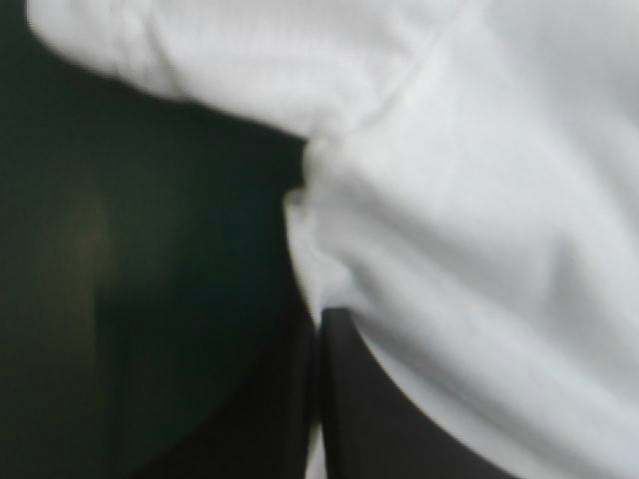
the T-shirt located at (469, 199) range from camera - 12 centimeters
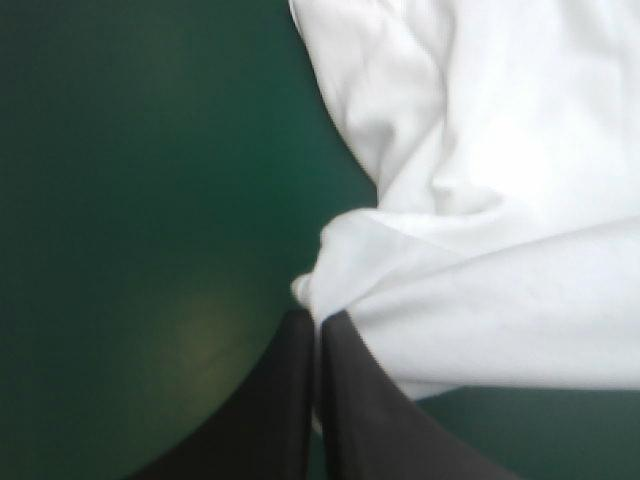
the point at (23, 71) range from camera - 27 centimeters
